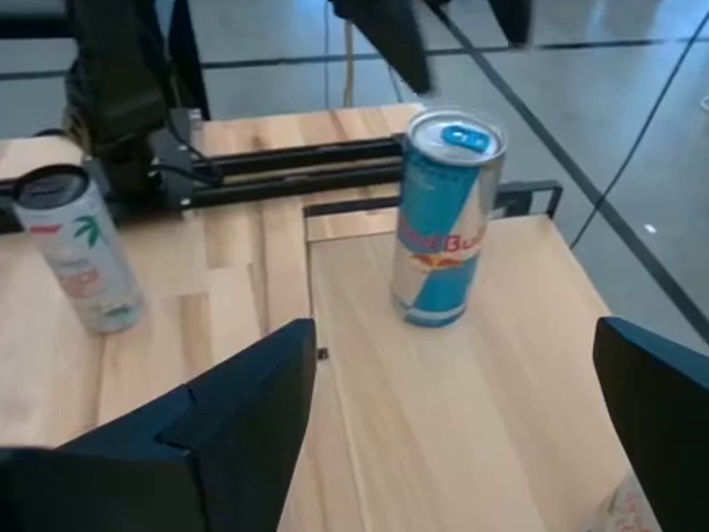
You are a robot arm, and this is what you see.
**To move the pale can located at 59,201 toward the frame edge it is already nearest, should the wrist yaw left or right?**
Right.

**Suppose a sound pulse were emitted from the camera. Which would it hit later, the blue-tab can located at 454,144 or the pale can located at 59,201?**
The pale can.

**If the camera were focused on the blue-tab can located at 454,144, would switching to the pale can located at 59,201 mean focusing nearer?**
No.

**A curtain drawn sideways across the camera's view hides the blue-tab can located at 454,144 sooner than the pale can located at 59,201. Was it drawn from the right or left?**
Right.

